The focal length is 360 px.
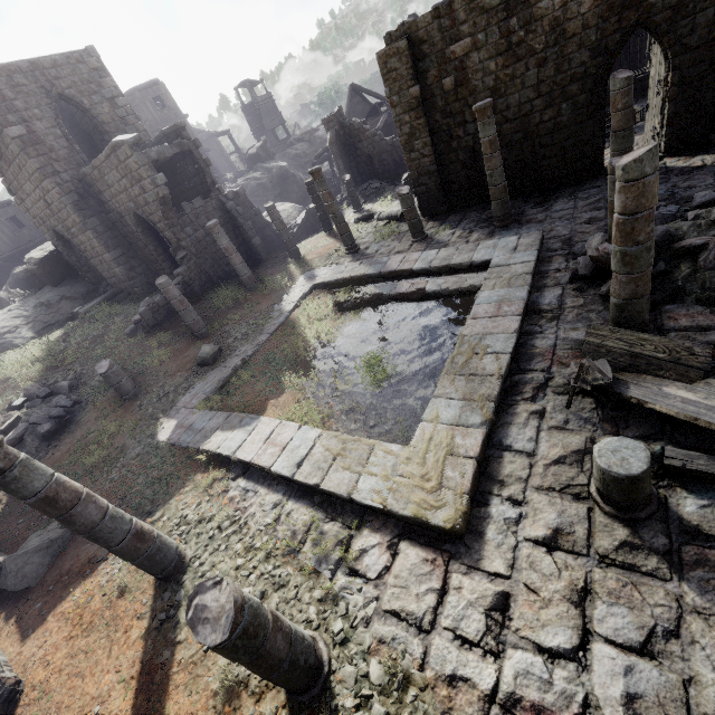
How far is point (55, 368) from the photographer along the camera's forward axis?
15.0m

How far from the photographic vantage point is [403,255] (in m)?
13.6

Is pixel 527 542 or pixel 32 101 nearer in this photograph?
pixel 527 542

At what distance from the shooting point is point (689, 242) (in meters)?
7.16

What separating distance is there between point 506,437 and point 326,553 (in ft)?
12.0

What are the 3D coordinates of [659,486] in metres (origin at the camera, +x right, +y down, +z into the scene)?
(4.07, 1.74, 4.82)

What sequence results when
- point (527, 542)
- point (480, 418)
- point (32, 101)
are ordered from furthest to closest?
point (32, 101)
point (480, 418)
point (527, 542)

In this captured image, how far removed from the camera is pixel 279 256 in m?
20.3

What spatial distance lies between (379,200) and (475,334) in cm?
1836

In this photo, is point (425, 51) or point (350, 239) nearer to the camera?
point (425, 51)

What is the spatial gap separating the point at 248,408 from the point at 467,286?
7.65m

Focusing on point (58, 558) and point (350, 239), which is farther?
point (350, 239)

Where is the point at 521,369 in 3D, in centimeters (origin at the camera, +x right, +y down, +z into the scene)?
(336, 24, 735)

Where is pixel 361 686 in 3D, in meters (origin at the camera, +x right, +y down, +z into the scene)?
(0.05, 4.07, 4.42)

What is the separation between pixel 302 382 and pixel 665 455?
8059 mm

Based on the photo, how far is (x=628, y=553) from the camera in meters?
4.41

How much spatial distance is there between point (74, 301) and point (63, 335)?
5.21 meters

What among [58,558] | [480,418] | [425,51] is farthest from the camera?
[425,51]

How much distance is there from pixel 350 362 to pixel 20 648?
8735 millimetres

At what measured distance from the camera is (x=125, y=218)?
17484mm

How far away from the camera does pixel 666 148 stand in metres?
12.0

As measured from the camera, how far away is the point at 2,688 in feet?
18.2

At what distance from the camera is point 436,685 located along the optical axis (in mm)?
4199
